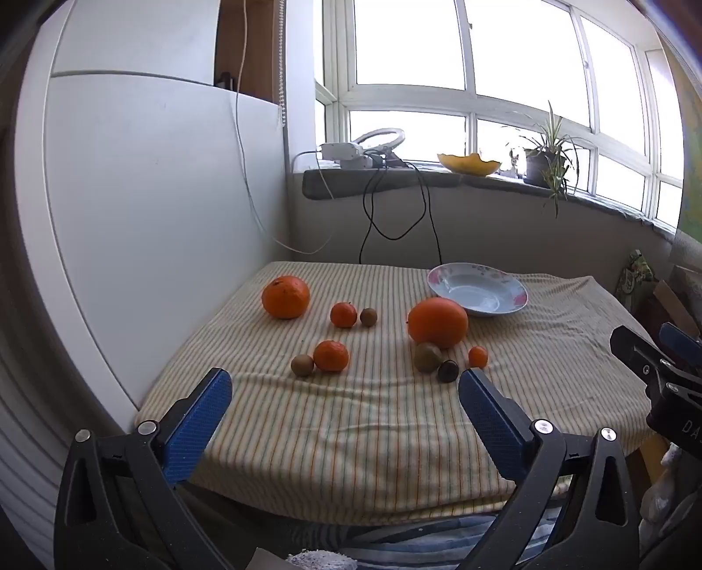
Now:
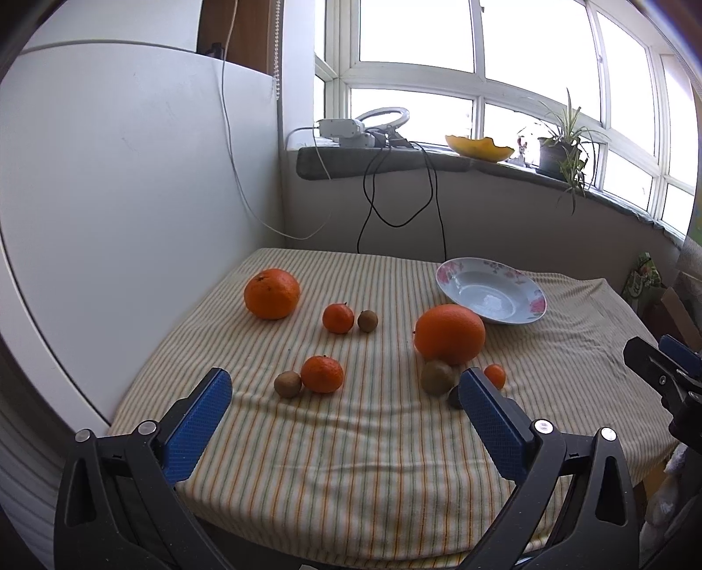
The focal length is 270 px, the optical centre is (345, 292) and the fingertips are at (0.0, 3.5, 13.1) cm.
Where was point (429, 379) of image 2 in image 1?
[420, 358]
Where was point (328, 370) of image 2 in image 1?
[336, 350]
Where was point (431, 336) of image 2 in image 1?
[421, 324]
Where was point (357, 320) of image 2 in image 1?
[360, 316]
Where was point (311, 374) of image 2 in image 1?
[322, 354]
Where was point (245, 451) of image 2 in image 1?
[266, 419]
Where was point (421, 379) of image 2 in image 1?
[414, 359]
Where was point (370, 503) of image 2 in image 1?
[373, 456]
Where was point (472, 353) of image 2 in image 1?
[457, 337]
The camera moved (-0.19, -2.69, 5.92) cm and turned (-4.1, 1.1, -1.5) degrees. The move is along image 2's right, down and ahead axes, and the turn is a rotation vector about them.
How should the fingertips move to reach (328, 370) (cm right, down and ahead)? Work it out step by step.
Match in image 1: (336, 350)
Lens distortion: small
Without the rotation = (336, 350) rotated by (4.1, -1.1, 1.5) degrees = (330, 330)
Parallax in y = 330 - 370 = -40 px
Pixels from centre = 330 - 292 = 38 px
Depth = (focal length * move down - pixels from centre * move ahead) / parallax = (270 * (-2.69) - 38 * 5.92) / (-40) = (-726.3 - 224.96) / (-40) = -951.26 / (-40) = 23.8 cm
Right of the camera: about -1.6 cm
Down from the camera: about 7.1 cm
From the fingertips = (right, down, depth) - fingertips = (-1.6, 7.1, 23.8) - (0.0, 3.5, 13.1) = (-1.6, 3.6, 10.7) cm
Between the fingers? no
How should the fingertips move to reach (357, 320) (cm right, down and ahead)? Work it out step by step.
Match in image 1: (360, 316)
Lens distortion: small
Without the rotation = (360, 316) rotated by (4.1, -1.1, 1.5) degrees = (354, 297)
Parallax in y = 297 - 320 = -23 px
Pixels from centre = 297 - 292 = 5 px
Depth = (focal length * move down - pixels from centre * move ahead) / parallax = (270 * (-2.69) - 5 * 5.92) / (-23) = (-726.3 - 29.6) / (-23) = -755.9 / (-23) = 32.9 cm
Right of the camera = (x - centre x) * depth / focal length = (357 - 345) * 32.9 / 270 = 1.5 cm
Down from the camera = (y - centre y) * depth / focal length = (320 - 292) * 32.9 / 270 = 3.4 cm
From the fingertips = (right, down, depth) - fingertips = (1.5, 3.4, 32.9) - (0.0, 3.5, 13.1) = (1.5, -0.1, 19.8) cm
Between the fingers? no
